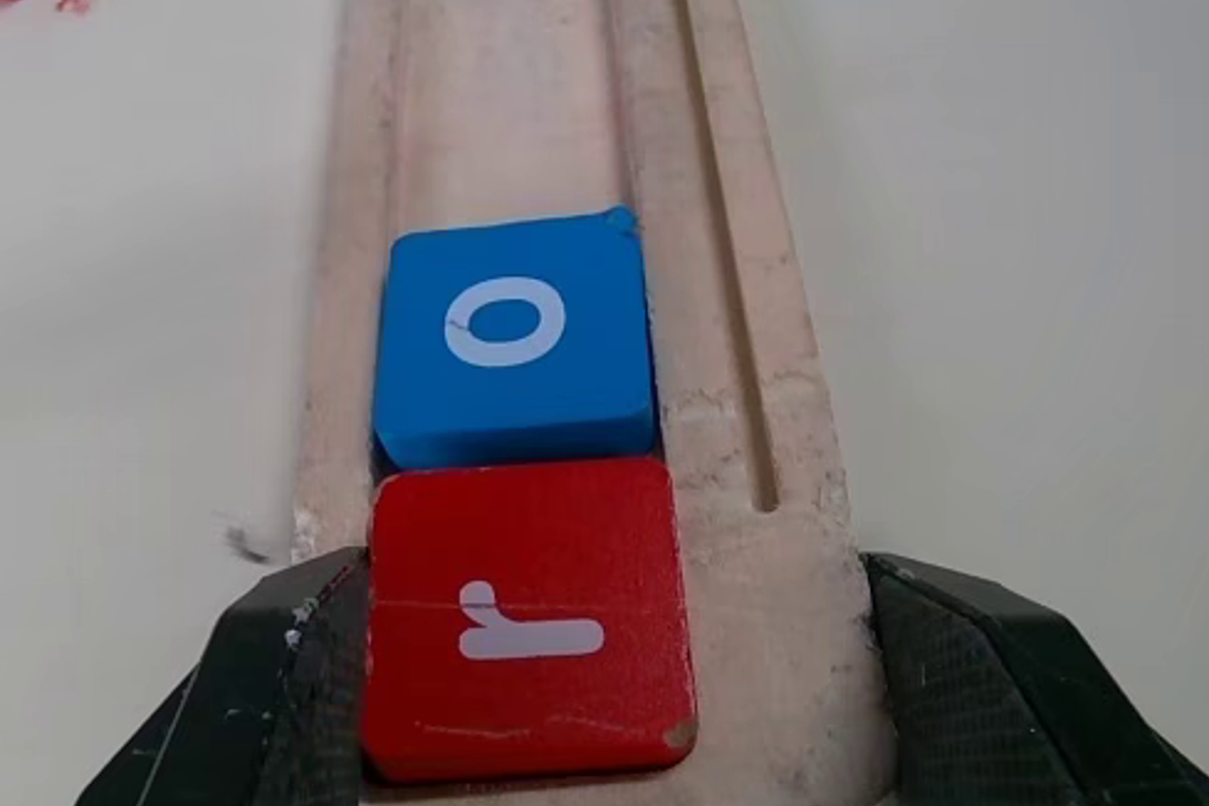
Input: What's the depth to the blue letter block at <513, 347>?
Output: 4.5 inches
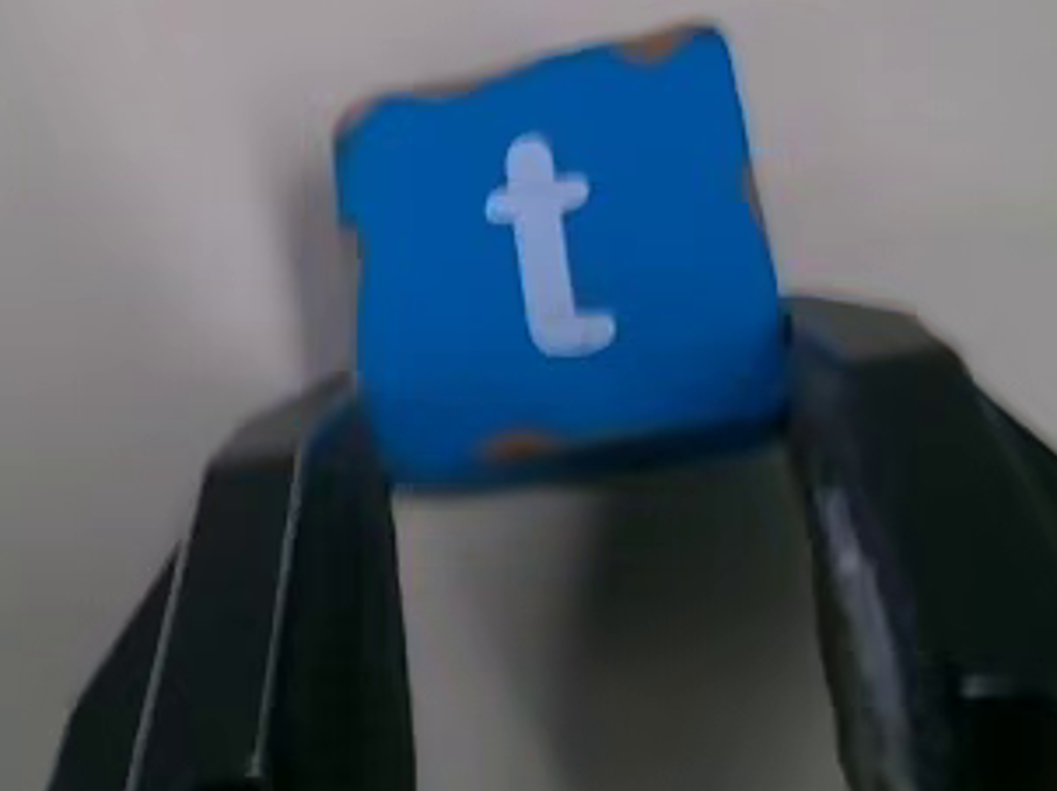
Input: What's the depth to the blue letter block at <558, 225>?
Output: 4.0 inches
